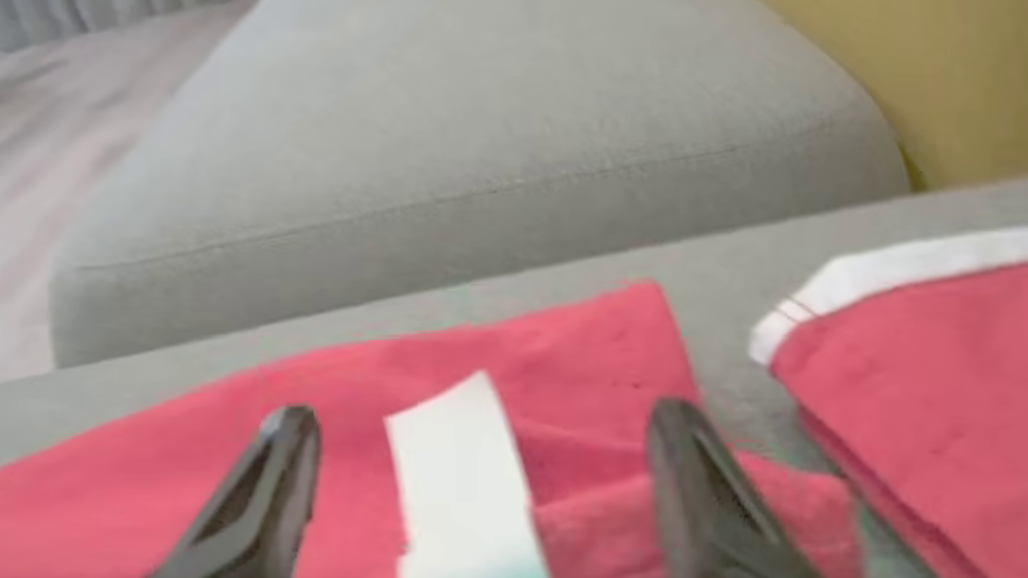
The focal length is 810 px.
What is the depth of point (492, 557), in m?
0.142
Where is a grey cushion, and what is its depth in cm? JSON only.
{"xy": [504, 96], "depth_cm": 51.6}
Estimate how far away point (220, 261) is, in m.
0.489
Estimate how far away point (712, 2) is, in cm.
62.7
